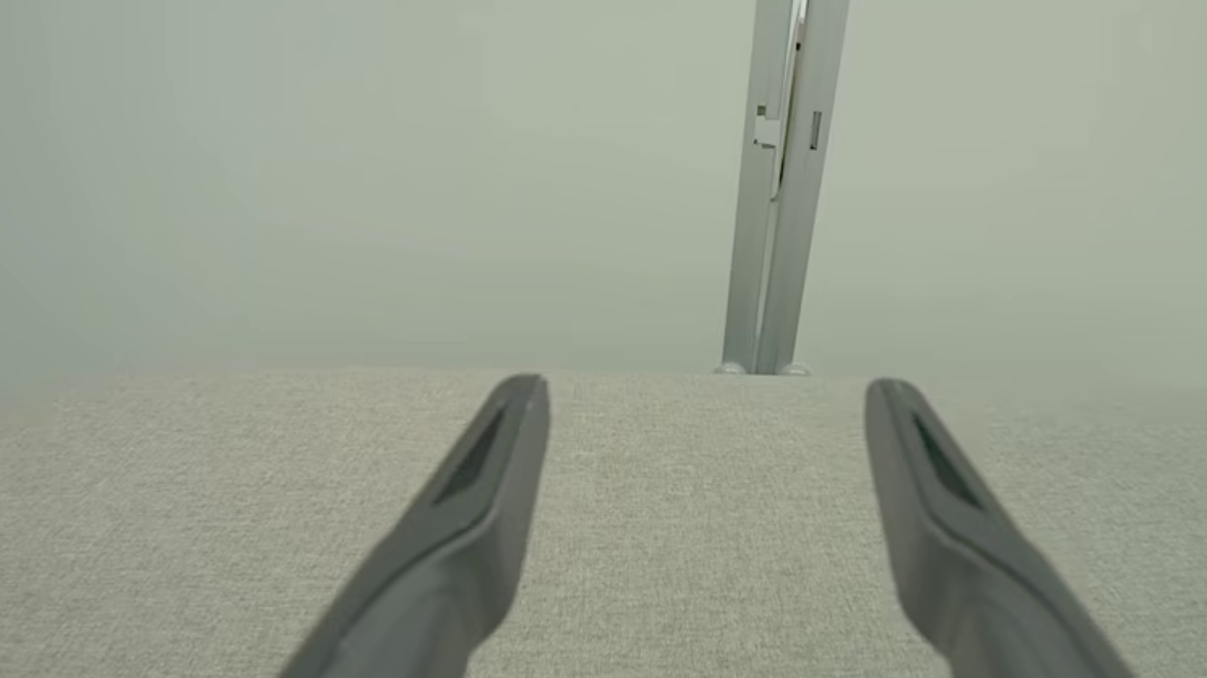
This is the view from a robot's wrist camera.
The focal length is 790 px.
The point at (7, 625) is 0.0 cm above the table.
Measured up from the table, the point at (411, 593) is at 17.5 cm.
